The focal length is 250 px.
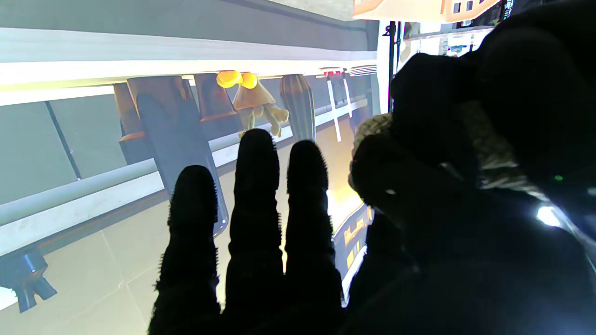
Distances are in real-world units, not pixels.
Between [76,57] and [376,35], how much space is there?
3.488 feet

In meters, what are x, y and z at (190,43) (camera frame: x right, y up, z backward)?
(-0.164, 0.190, -0.387)

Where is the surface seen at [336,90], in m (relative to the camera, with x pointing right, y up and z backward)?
(0.121, 0.240, -0.789)

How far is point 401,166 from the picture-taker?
0.244 feet

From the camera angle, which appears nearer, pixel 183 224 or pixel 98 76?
pixel 183 224

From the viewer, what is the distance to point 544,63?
8.2 centimetres

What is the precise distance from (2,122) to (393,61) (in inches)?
51.47

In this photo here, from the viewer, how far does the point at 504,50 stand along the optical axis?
0.087 meters

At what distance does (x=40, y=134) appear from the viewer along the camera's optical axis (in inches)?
9.85

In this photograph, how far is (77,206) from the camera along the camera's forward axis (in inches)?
10.76

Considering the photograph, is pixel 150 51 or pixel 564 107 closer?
pixel 564 107

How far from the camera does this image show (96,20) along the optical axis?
28.9cm

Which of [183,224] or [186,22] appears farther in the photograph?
[186,22]

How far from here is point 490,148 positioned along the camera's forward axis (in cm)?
9.3

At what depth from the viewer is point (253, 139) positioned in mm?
105

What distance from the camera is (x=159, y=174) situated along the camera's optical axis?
345mm

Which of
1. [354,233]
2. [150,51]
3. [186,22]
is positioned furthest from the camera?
[354,233]

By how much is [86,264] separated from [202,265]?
28.3 centimetres

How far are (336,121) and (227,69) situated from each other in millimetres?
423

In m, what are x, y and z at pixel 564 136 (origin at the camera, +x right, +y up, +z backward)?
(0.085, 0.010, -0.079)

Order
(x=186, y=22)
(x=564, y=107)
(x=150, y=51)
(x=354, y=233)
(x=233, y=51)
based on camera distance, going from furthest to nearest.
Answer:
1. (x=354, y=233)
2. (x=233, y=51)
3. (x=186, y=22)
4. (x=150, y=51)
5. (x=564, y=107)

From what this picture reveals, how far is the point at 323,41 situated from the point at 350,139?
0.330 metres

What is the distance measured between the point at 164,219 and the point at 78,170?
115 mm
